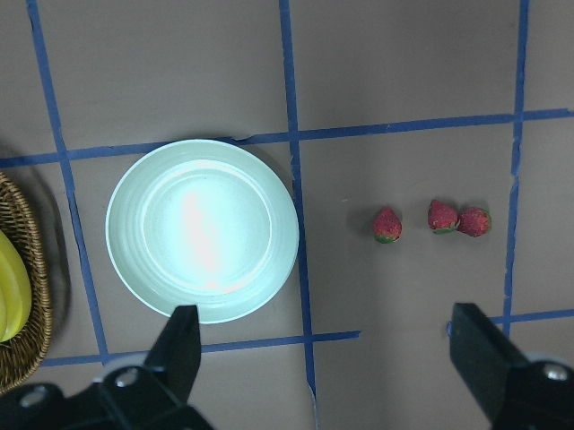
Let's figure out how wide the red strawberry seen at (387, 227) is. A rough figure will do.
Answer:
0.03 m
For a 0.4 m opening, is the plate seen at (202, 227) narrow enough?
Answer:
Yes
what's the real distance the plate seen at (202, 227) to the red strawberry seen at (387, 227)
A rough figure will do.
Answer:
0.20 m
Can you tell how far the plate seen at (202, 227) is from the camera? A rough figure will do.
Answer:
0.45 m
